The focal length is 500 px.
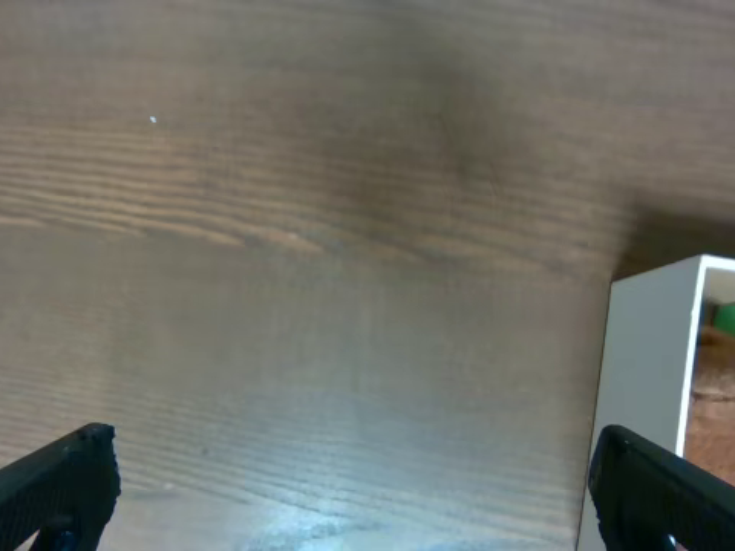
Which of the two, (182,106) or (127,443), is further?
(182,106)

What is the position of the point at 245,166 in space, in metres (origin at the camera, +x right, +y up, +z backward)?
(-0.093, 0.084, -0.377)

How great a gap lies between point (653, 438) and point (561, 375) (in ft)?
0.286

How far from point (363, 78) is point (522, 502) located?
32.7 centimetres

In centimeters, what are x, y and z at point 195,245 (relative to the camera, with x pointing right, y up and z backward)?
(-12.9, 2.2, -36.7)

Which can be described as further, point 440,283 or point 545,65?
point 545,65

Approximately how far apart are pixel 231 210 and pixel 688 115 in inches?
13.65

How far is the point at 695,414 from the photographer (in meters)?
0.254

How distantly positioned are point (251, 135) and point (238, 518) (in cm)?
27.8

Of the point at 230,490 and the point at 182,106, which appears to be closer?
the point at 230,490

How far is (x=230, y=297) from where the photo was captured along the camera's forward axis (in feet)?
1.181

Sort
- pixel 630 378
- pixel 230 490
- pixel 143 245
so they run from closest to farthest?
1. pixel 630 378
2. pixel 230 490
3. pixel 143 245

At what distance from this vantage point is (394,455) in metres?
0.340

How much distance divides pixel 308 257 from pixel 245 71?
0.161 metres

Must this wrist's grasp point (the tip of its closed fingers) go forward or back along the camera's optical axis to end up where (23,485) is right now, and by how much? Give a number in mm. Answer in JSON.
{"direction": "back", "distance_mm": 23}

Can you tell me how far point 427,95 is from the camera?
38.3 centimetres

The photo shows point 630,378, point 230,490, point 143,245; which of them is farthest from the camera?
point 143,245

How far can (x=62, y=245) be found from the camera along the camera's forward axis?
36.9 cm

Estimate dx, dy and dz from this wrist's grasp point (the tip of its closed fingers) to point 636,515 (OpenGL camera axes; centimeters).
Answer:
(4.7, -0.3, 1.7)

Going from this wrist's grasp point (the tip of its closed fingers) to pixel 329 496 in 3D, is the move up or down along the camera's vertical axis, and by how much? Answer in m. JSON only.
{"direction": "down", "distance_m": 0.117}

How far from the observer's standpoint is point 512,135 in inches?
14.80

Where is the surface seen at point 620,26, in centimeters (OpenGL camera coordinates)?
(19.4, 19.2, -38.8)

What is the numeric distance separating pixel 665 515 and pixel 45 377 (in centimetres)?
39.8

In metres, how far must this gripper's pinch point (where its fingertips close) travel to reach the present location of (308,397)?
0.260

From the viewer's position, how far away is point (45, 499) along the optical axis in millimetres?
76

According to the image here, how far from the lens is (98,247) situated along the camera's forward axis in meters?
0.368

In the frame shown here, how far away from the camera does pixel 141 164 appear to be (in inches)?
14.92
